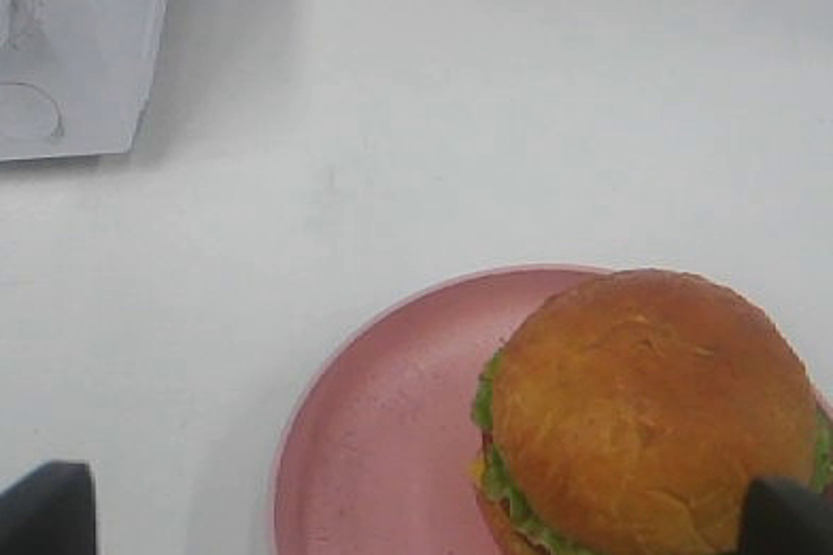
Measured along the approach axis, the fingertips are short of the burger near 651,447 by 0.167 metres.
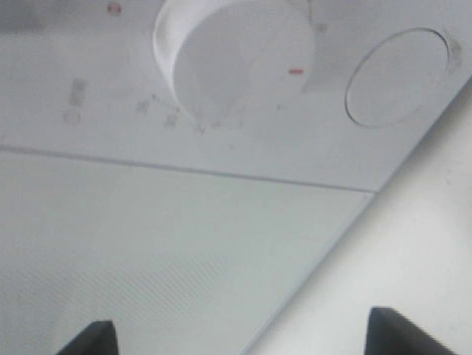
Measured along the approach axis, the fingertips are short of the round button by 0.052 metres.
